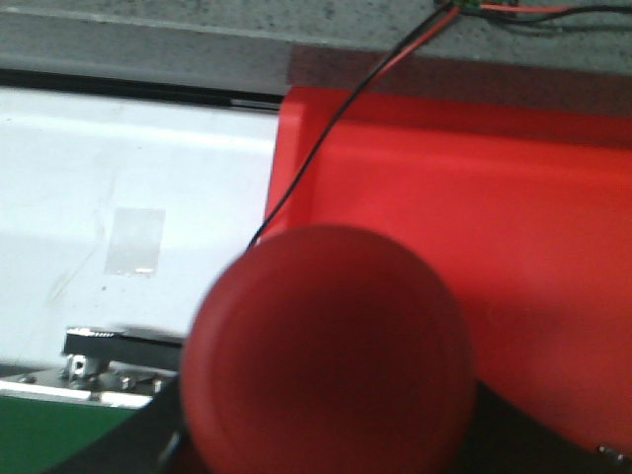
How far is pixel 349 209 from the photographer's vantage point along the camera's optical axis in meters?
0.287

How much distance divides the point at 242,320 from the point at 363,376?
1.8 centimetres

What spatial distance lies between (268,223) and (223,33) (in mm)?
94

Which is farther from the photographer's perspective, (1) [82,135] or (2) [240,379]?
(1) [82,135]

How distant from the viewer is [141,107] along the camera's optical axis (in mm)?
309

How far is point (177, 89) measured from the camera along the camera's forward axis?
0.312 metres

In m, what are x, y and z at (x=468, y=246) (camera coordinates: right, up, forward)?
(0.089, -0.012, 0.279)

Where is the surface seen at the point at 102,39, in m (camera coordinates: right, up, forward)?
(-0.099, 0.087, 0.231)

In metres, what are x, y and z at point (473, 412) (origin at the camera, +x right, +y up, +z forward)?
(0.024, -0.028, 0.074)

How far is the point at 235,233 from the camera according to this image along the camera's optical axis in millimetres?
287

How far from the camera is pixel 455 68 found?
0.699 ft

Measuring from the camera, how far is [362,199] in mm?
288

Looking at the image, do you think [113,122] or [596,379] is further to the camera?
[113,122]

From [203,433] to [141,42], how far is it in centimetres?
20.9

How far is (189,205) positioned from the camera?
0.958 feet

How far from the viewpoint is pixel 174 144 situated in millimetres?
302

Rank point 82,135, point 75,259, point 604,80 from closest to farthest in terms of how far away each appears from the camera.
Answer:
1. point 604,80
2. point 75,259
3. point 82,135

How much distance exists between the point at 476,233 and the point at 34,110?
11.19 inches

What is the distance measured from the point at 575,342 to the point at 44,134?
1.095ft

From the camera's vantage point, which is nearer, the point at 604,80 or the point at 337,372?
the point at 337,372

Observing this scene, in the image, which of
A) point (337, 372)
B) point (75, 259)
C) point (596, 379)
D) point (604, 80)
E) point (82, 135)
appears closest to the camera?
point (337, 372)

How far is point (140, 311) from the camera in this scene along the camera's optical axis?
27.7cm

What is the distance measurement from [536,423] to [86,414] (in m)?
0.184
